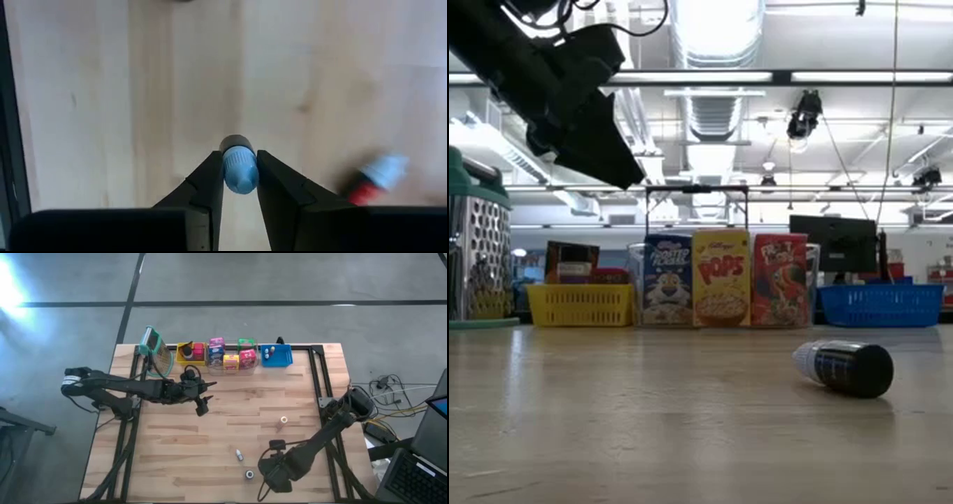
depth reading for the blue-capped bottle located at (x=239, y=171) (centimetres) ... 9
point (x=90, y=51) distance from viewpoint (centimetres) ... 14
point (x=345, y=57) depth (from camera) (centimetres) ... 14
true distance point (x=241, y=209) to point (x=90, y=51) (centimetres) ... 14
